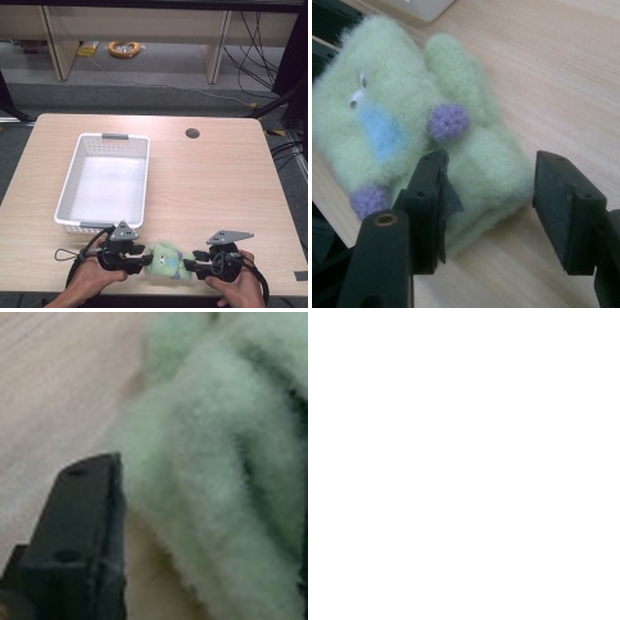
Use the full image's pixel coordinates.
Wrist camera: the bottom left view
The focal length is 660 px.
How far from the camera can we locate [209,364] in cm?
9.2

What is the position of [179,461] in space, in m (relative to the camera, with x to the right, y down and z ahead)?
(0.004, -0.001, 0.097)

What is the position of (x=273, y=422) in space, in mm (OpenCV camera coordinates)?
(17, -6, 93)

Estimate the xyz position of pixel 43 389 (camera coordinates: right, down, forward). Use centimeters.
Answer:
(-2.5, -1.8, 14.9)

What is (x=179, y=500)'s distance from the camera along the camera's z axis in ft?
0.354

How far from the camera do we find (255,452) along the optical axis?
0.096 metres

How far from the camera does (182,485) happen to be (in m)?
0.098

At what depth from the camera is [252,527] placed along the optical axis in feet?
0.319

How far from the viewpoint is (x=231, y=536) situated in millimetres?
97

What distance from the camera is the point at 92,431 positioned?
0.483 ft

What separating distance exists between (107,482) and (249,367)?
0.083ft

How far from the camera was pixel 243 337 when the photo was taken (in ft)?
0.300

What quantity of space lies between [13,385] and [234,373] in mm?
72

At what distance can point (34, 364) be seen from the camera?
0.498ft

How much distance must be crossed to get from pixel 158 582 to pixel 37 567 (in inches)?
2.68

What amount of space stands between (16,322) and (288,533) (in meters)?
0.089
